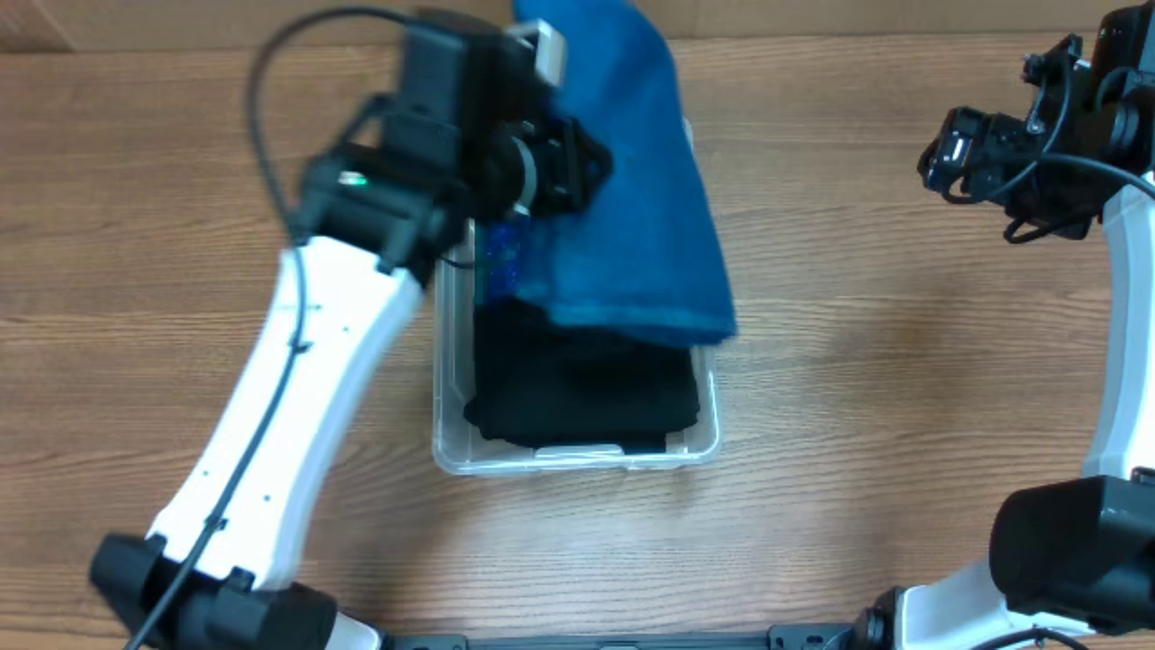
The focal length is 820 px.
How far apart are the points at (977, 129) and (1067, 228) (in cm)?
10.6
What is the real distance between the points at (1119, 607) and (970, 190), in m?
0.318
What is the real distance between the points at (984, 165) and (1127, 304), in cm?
20.5
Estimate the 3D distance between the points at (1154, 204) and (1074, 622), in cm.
25.1
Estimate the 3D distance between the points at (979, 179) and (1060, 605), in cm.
32.3
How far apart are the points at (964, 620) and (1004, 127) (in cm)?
36.8
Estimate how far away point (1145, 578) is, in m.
0.450
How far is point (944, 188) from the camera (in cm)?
66.4
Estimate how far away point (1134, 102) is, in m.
0.487
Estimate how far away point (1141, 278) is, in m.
0.457
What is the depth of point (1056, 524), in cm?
44.3
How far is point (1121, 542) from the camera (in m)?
0.411
